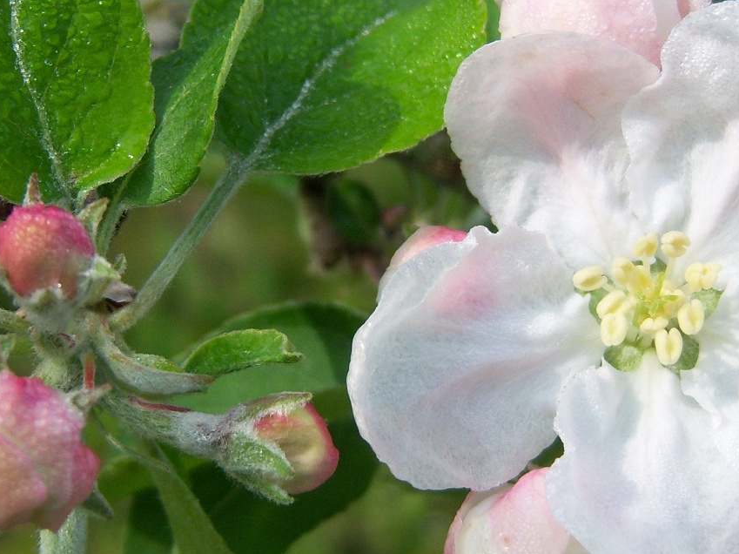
How far do you reckon the small green leaflet @ (x=24, y=16) is from the leaf stem @ (x=184, y=244)? Roughly is fine.
Answer: 21 mm.
Could you estimate how far the small green leaflet @ (x=24, y=16) is from the camera? Roughly is fine.
Answer: 118 mm.
Checking: how far is the spot at pixel (x=717, y=518) from my camera right now? Roughly is fine.
Answer: 110 mm.
Depth of the leaf stem @ (x=184, y=244) from the viewer? Roughly is fine.
Answer: 122 mm.
how far is the spot at pixel (x=603, y=159) from the spot at pixel (x=717, y=518) in real life
Roughly is fine.
Answer: 29 mm.
The spot at pixel (x=114, y=85) is how far from the camera? Roughly is fine.
Answer: 119 mm.
